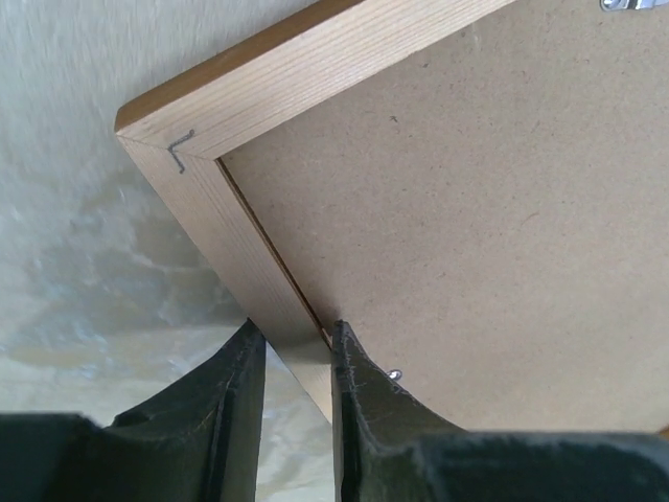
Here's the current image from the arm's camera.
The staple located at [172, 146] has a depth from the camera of 3.9 in.
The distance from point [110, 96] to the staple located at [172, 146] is 0.9 in.
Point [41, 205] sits 4.4 in from the camera.
